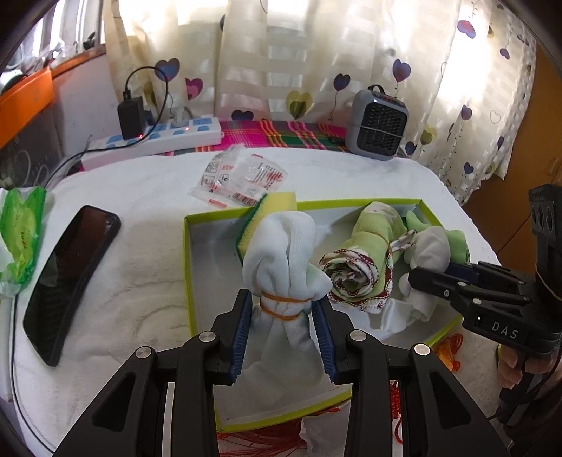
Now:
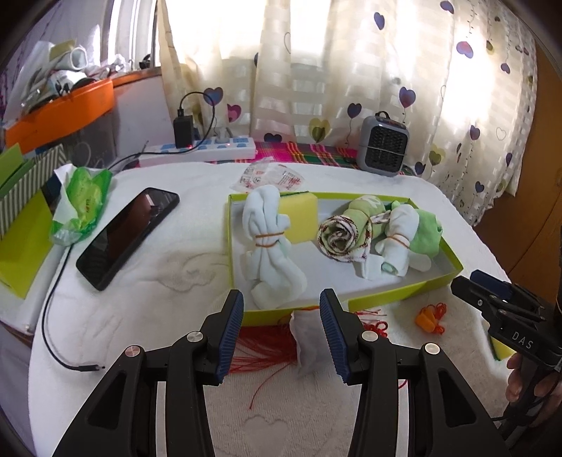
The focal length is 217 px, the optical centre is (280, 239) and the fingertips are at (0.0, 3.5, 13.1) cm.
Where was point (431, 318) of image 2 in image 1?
[447, 355]
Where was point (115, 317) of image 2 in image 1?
[80, 400]
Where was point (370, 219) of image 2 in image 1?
[389, 246]
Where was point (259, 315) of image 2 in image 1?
[260, 422]
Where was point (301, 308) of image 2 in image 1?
[313, 413]
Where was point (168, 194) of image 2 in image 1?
[107, 216]
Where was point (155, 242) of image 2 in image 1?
[99, 291]
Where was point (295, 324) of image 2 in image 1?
[305, 431]
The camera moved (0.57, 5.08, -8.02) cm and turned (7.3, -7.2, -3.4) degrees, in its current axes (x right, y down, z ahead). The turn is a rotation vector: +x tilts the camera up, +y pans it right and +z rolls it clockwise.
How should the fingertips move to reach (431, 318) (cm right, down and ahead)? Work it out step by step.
Same point in image 1: (447, 355)
Lens distortion: too large to triangulate
Estimated depth ≈ 17.8 cm
Right of the camera ≈ 16.0 cm
Down from the camera ≈ 8.5 cm
Offset = (right, down, depth) − fingertips = (16.0, 8.5, 17.8) − (0.0, 3.5, 13.1) = (16.0, 5.0, 4.7) cm
Between the fingers? no
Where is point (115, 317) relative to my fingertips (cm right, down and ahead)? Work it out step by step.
Same point in image 1: (80, 400)
Lens distortion: too large to triangulate
Estimated depth ≈ 15.4 cm
Right of the camera ≈ -15.8 cm
Down from the camera ≈ 7.5 cm
Offset = (right, down, depth) − fingertips = (-15.8, 7.5, 15.4) − (0.0, 3.5, 13.1) = (-15.8, 4.0, 2.3) cm
Between the fingers? no
